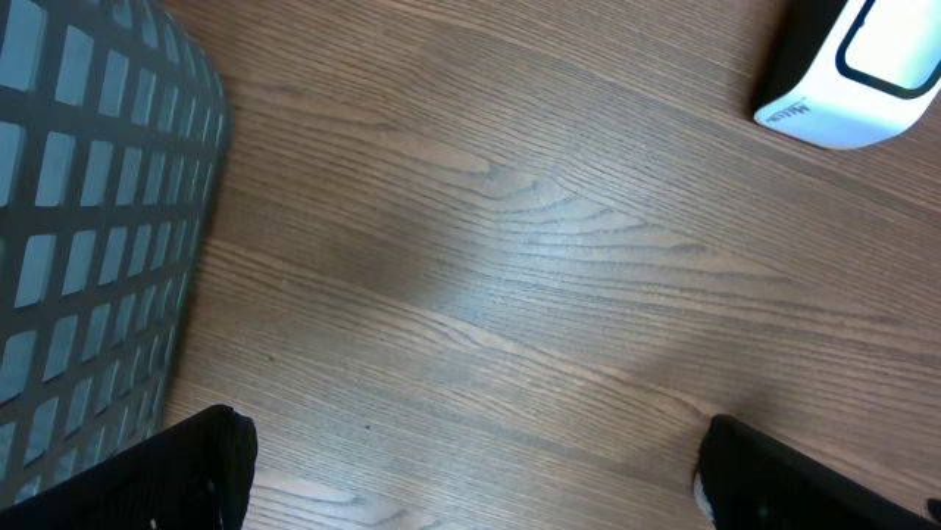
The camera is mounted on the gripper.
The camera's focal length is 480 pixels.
> how to center the jaws on the grey basket at (x=115, y=111)? left or right, up or down, how much
Move 5.6 inches to the left and 1.8 inches up.
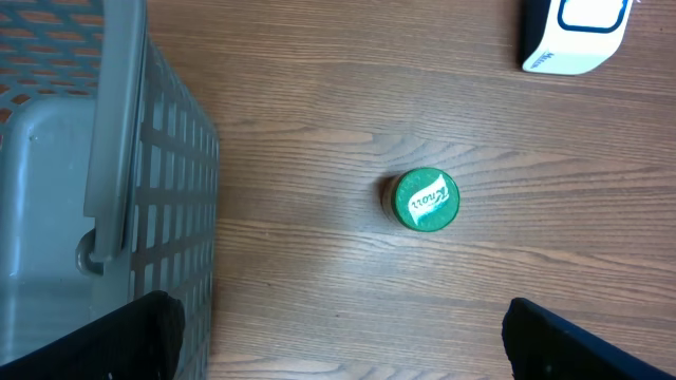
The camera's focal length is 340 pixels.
> how to center the jaws on the grey basket at (x=109, y=138)? left or right, up or down, how much
Move 3.9 inches to the left and 1.1 inches up.
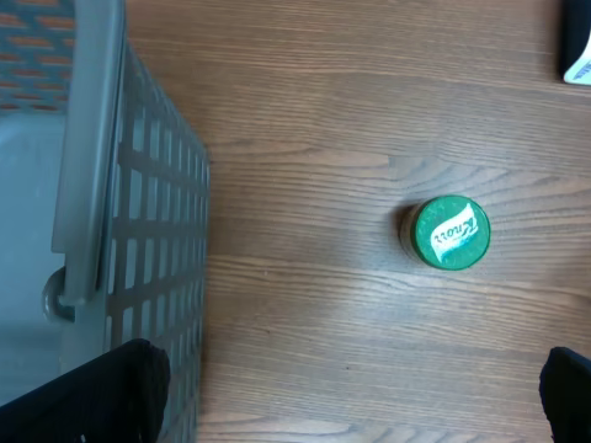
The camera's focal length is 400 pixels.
> how to center the jaws on the grey basket at (x=81, y=160)? left or right, up or down, how much
Move 3.9 inches to the left and 1.1 inches up.
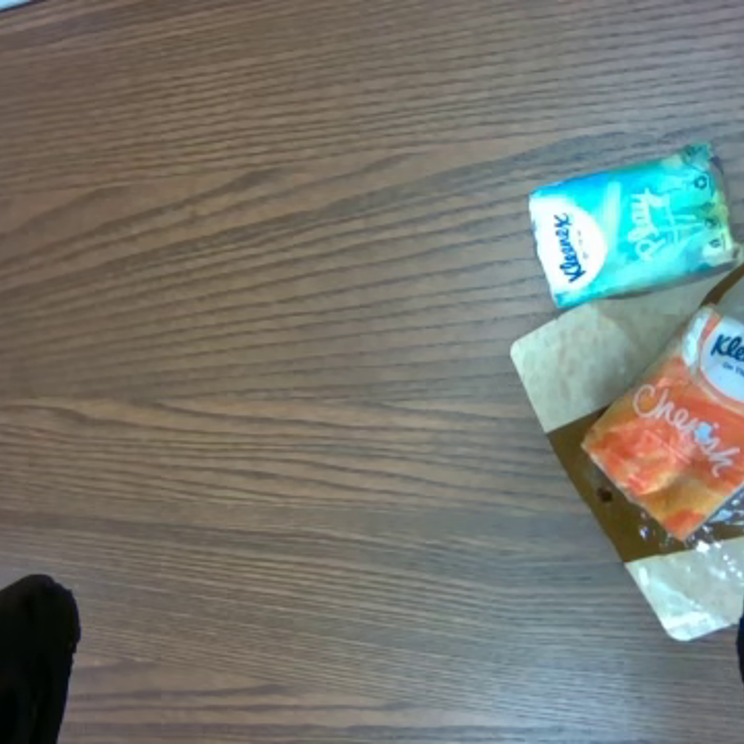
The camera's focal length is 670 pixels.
> how to center the jaws on the teal plastic packet at (x=629, y=224)? left or right, up or down, how much
Move 3.2 inches to the right and 0.5 inches up.
